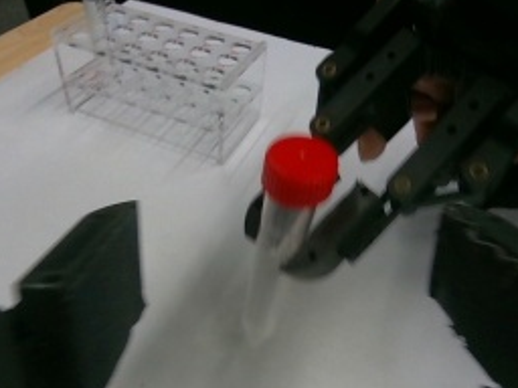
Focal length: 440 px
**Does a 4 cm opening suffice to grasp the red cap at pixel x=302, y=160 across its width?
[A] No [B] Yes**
B

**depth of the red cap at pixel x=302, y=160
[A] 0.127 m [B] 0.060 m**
A

